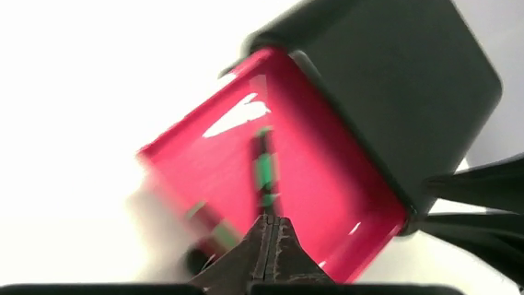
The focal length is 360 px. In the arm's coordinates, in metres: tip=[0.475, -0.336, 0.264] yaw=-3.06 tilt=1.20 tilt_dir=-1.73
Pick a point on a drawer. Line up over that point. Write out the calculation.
Drawer: at (313, 181)
Where the gripper would land: (159, 252)
Offset right in the image ≈ 0.092 m
Offset up in the image ≈ 0.054 m
Image right, in the arm's axes = (cos(yaw), sin(yaw)) = (cos(-3.06), sin(-3.06)) = (-0.997, -0.082)
Image up, in the arm's axes = (-sin(yaw), cos(yaw)) = (0.082, -0.997)
Move = offset right · image right + offset up · image up = 0.092 · (-0.997, -0.082) + 0.054 · (0.082, -0.997) = (-0.087, -0.061) m
New position = tip + move = (0.475, -0.336) + (-0.087, -0.061) = (0.388, -0.397) m
Distance to move = √((-0.087)² + (-0.061)²) = 0.106 m
Lined up before the move (within 0.02 m)? 0.106 ≥ 0.02, so no
